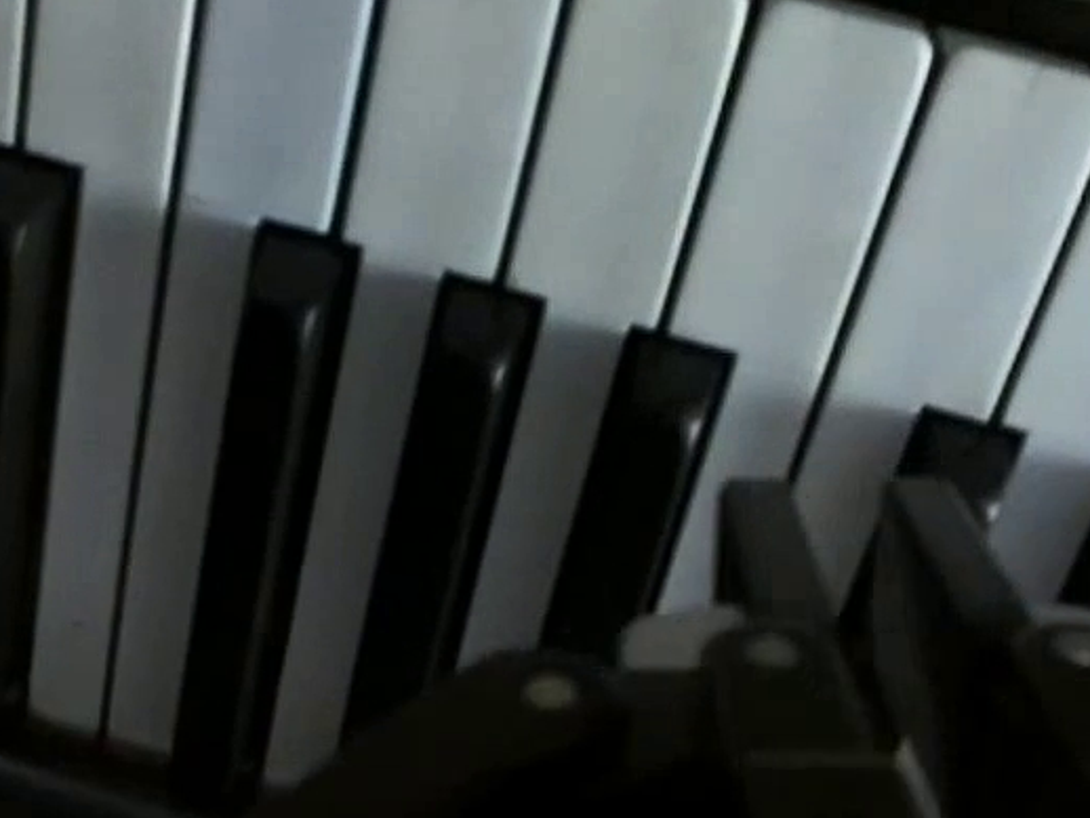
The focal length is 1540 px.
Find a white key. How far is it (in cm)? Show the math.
Position in the image: (840, 64)
Endpoints: (679, 284), (836, 332)
Apparent span = √((836 − 679)² + (332 − 284)²) = 164 px
Physical span ≈ 2.2 cm
Depth = focal length × physical span ÷ apparent span = 1540 × 2.2 ÷ 164 = 20.7 cm
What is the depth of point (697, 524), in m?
0.224
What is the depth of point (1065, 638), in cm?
12.9
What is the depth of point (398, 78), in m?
0.205
